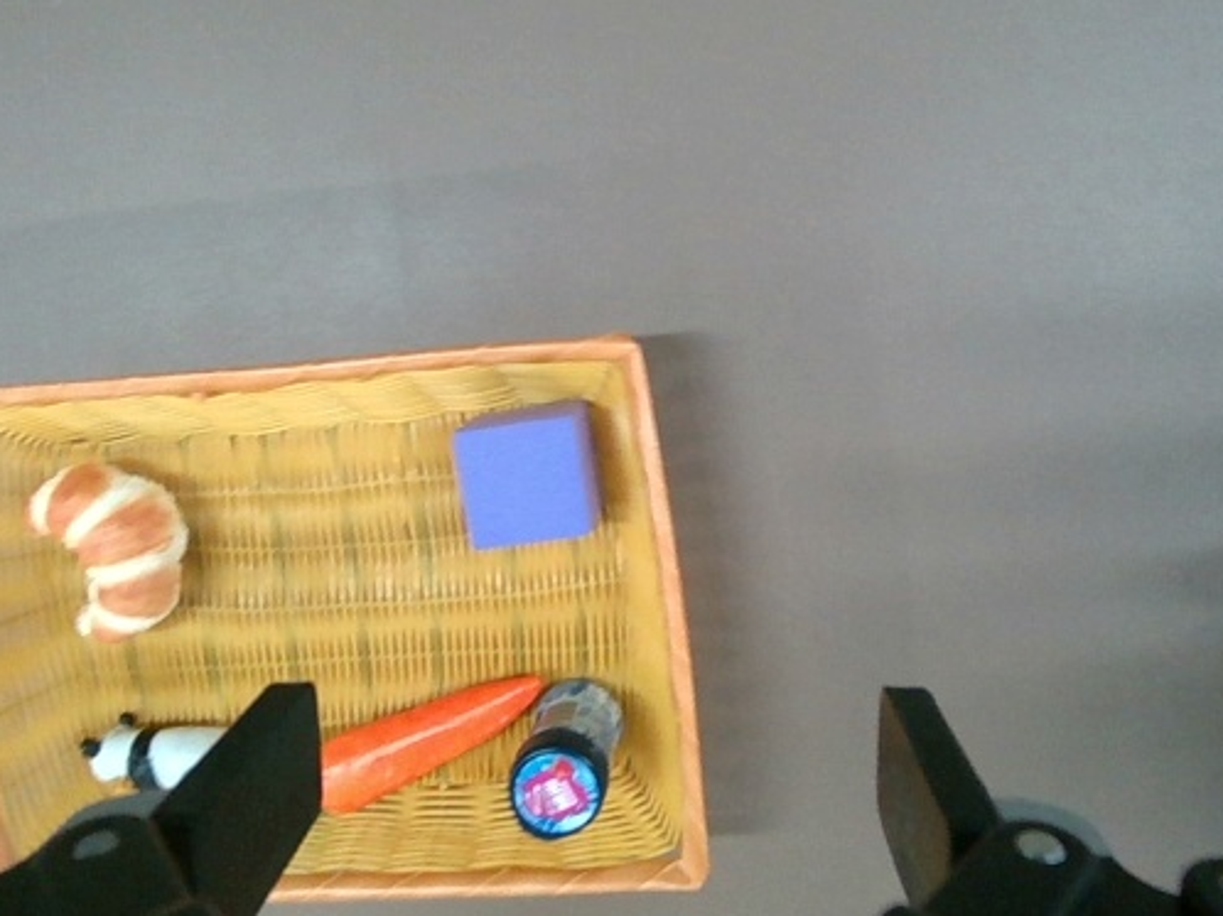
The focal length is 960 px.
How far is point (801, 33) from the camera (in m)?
0.506
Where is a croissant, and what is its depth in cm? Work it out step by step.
Position in the image: (124, 526)
Endpoints: (81, 464), (153, 625)
Size in pixels = √((153 − 81)² + (625 − 464)²) = 176 px
True size ≈ 9.6 cm
Distance from the camera = focal length × true size ÷ size in pixels = 960 × 9.6 ÷ 176 = 52.4 cm
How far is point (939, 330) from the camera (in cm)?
51.5
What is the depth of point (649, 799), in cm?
51.0
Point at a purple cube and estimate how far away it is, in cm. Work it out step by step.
Position in the image: (521, 460)
Endpoints: (460, 484), (592, 467)
Size in pixels = √((592 − 460)² + (484 − 467)²) = 133 px
True size ≈ 6.5 cm
Distance from the camera = focal length × true size ÷ size in pixels = 960 × 6.5 ÷ 133 = 46.9 cm
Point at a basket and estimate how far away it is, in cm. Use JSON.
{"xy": [337, 575], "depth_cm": 54.2}
